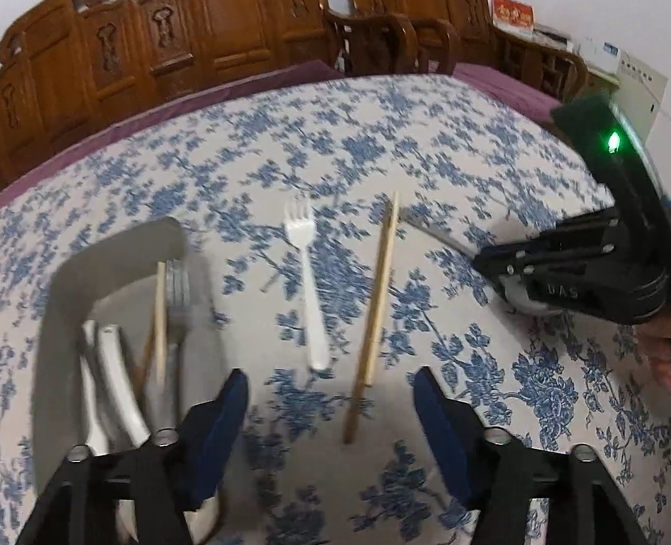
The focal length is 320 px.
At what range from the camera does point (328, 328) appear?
0.676 ft

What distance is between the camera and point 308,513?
5.21 inches

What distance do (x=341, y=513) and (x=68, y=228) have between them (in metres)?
0.422

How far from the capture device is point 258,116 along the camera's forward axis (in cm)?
44.1

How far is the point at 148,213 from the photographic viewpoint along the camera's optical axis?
29.7 centimetres

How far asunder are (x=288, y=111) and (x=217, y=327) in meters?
0.368

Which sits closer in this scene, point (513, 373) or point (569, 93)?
point (513, 373)

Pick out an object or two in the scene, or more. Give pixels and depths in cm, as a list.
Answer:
- worktop (384, 109): 44.1 cm
- metal fork (175, 302): 21.9 cm
- metal tray (70, 271): 18.8 cm
- chopsticks (374, 313): 20.9 cm

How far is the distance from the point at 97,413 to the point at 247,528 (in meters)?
0.129

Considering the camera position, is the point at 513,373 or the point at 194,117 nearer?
the point at 513,373

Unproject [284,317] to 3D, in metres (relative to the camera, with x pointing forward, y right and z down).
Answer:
(0.212, -0.034, 0.030)

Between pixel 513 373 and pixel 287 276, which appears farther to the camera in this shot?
pixel 287 276

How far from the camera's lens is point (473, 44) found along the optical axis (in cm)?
110.2

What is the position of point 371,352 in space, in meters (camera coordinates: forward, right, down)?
(0.189, 0.022, 0.048)

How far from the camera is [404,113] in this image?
0.433 m

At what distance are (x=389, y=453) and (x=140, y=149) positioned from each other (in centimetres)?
51.4

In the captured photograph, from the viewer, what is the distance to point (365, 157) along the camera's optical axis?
343mm

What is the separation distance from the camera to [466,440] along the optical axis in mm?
72
